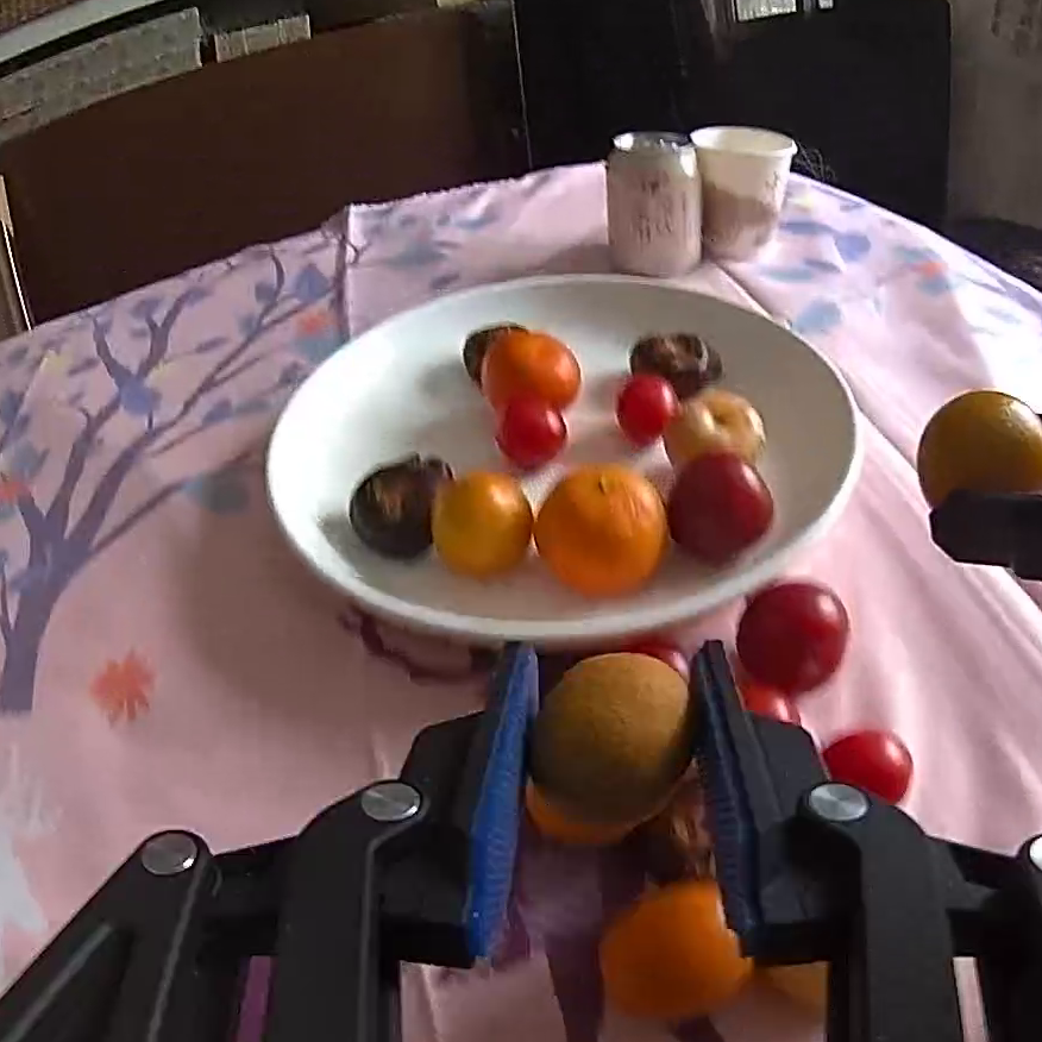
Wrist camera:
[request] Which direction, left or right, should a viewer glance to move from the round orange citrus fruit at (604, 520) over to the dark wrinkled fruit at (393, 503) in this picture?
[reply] left
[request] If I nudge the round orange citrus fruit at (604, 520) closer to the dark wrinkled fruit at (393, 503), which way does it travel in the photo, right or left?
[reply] left
